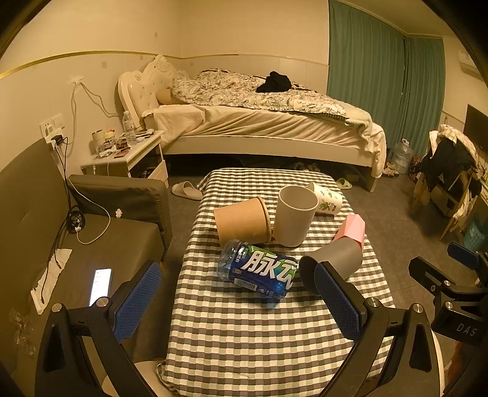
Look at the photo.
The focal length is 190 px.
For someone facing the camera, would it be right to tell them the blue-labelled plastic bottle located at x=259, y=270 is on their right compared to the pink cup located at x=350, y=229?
Yes

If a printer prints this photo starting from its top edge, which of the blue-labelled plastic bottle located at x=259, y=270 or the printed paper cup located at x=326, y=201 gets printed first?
The printed paper cup

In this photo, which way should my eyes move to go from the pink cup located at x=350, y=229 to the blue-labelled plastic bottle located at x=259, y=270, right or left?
Left

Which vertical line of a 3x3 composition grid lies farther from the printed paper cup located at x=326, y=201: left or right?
Left

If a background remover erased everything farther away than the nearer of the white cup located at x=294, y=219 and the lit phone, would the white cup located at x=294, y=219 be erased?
No

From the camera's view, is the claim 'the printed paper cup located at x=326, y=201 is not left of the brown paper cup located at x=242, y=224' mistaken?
No

